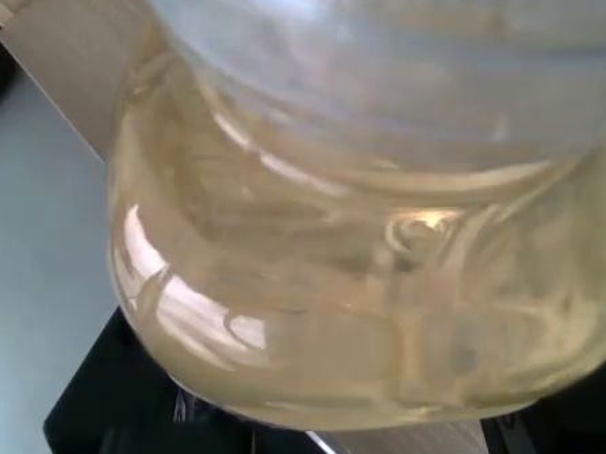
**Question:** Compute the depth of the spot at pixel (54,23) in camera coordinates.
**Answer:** 0.481 meters

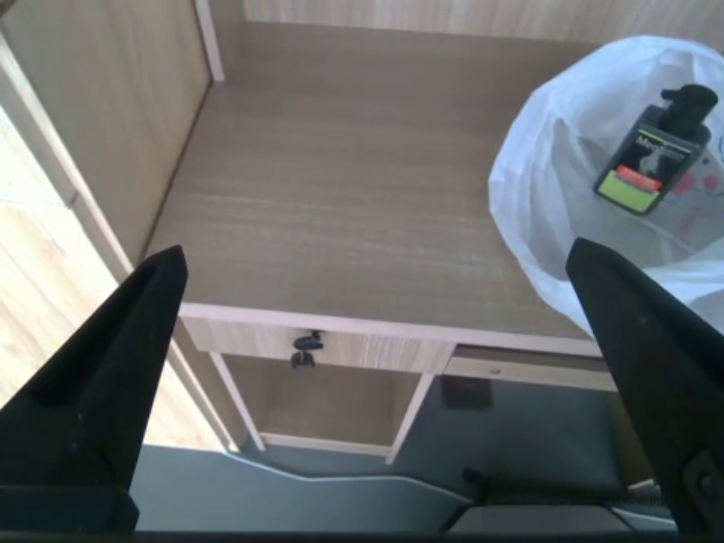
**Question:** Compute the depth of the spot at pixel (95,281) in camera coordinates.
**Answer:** 0.437 meters

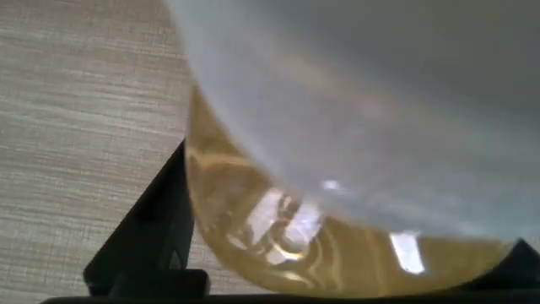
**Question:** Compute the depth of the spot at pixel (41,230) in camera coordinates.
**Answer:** 0.175 meters

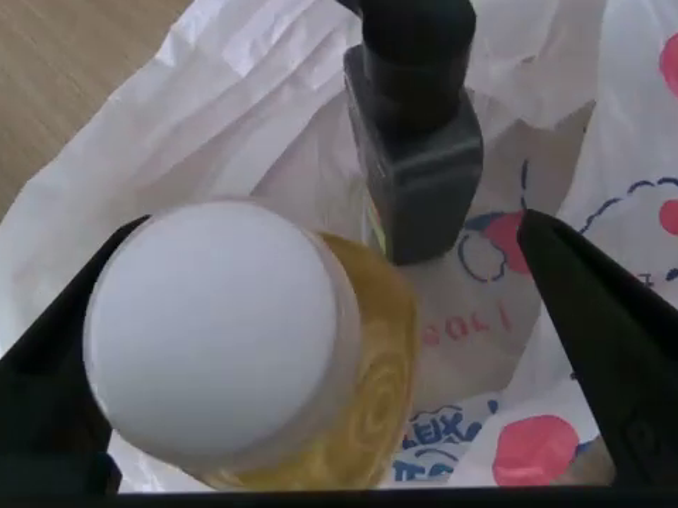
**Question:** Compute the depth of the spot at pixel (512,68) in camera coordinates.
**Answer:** 0.231 meters

